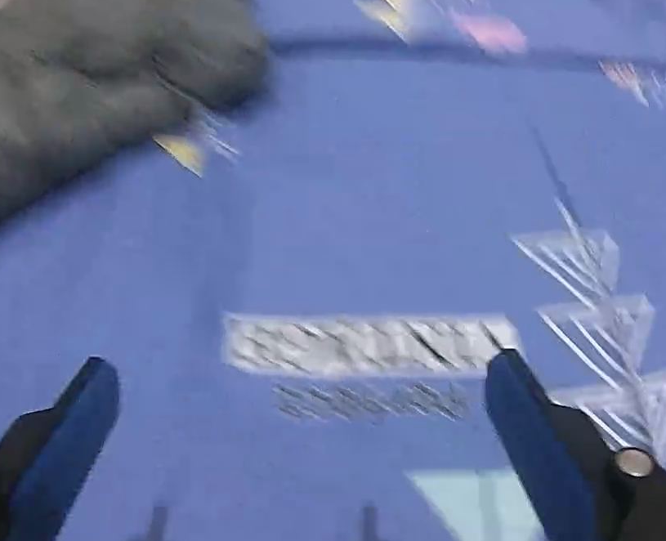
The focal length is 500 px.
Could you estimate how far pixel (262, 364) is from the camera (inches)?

I'd say 11.2 inches.

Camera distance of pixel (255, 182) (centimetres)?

39.0 centimetres, roughly.

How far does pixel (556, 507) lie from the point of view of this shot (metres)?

Roughly 0.079 metres from the viewpoint.

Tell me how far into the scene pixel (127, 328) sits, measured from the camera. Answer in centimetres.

Estimated at 30.1 centimetres.

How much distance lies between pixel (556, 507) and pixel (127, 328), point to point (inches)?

Looks like 11.1 inches.

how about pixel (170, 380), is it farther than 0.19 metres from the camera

Yes

